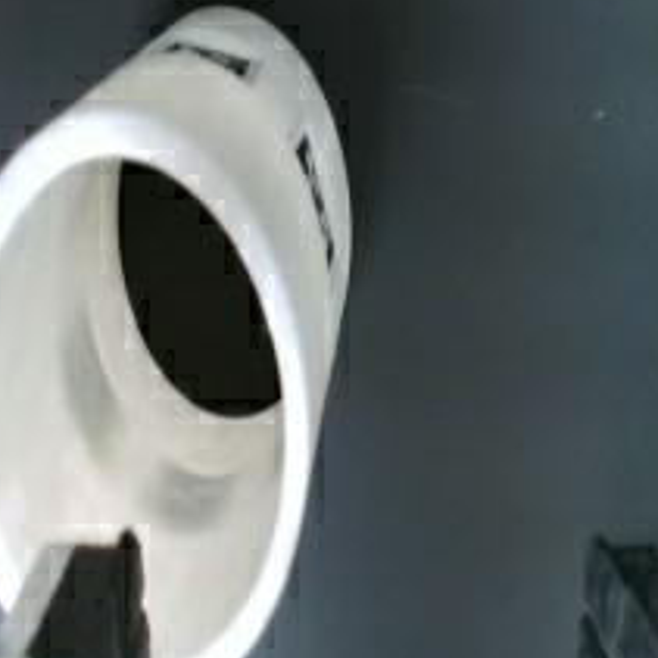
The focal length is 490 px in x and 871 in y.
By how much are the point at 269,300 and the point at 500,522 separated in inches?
5.98

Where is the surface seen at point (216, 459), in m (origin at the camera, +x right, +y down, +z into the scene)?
(-0.037, 0.024, 0.161)

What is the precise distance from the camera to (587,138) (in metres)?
0.178

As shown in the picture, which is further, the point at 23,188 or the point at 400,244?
the point at 400,244

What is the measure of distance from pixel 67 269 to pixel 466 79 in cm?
13.2

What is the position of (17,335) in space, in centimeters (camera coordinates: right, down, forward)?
(-6.2, 0.1, 9.8)

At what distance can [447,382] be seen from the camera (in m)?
0.192

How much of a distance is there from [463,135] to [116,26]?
123 mm

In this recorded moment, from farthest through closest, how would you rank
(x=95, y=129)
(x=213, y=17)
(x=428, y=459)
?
(x=428, y=459)
(x=213, y=17)
(x=95, y=129)

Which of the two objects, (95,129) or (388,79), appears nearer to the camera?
(95,129)

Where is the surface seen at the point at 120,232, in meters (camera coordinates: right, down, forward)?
(-0.076, -0.020, 0.180)

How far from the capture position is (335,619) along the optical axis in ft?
0.678

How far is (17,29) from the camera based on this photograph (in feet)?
0.556

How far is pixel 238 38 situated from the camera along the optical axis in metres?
0.137

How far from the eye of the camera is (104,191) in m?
0.163

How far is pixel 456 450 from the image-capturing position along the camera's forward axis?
19.6cm

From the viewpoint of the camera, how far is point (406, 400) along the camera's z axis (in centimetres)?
19.2

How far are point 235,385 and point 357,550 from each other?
0.205 feet

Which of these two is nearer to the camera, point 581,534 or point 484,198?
point 484,198

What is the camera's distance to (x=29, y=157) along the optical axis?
7.7cm

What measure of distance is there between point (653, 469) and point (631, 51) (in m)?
0.094

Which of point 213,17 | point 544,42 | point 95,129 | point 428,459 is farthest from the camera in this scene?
point 428,459

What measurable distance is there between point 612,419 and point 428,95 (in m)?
0.103
